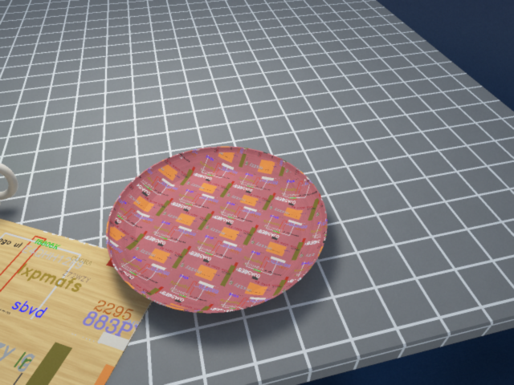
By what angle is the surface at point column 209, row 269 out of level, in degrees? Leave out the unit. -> 0
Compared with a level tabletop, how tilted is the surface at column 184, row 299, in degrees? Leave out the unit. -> 31
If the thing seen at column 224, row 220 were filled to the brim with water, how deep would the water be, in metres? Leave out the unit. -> 0.020
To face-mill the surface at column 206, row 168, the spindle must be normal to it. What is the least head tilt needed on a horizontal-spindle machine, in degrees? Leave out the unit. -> 61
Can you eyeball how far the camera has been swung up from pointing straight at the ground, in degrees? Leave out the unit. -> 45
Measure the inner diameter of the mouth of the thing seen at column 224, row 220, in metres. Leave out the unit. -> 0.239
